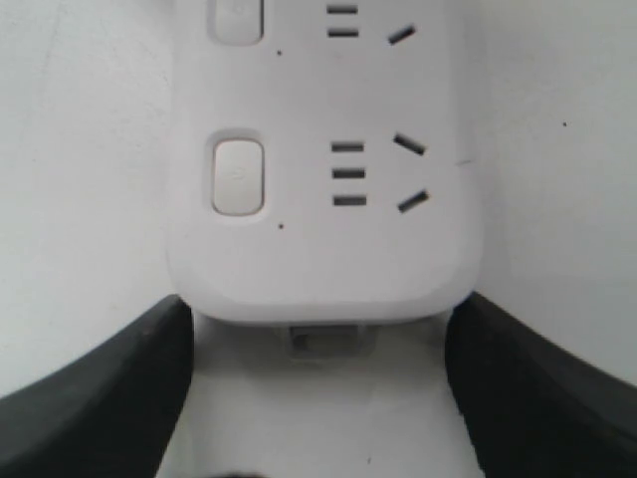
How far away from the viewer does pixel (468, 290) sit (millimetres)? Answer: about 93 mm
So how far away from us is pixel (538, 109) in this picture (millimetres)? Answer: about 150 mm
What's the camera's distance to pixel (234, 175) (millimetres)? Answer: about 95 mm
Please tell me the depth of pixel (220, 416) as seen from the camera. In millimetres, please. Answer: about 124 mm
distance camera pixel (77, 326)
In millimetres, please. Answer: about 127 mm
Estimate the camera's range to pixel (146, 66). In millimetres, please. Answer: about 146 mm
